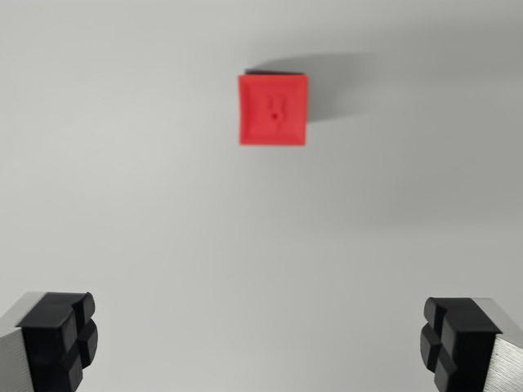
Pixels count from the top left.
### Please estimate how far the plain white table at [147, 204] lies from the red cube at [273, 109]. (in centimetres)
20.6cm

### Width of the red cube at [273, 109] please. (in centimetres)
5.3cm

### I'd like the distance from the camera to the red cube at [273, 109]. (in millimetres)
329mm

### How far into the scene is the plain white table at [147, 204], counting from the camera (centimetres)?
46.0cm

